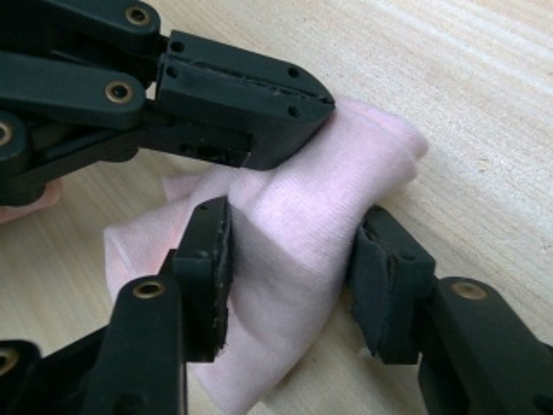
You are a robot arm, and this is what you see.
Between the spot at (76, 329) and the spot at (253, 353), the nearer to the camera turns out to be the spot at (253, 353).
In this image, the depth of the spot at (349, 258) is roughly 0.085 meters.
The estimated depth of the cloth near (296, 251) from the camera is 0.081 meters.
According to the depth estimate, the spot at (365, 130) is 0.081 meters from the camera.
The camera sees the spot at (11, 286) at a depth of 0.146 meters.
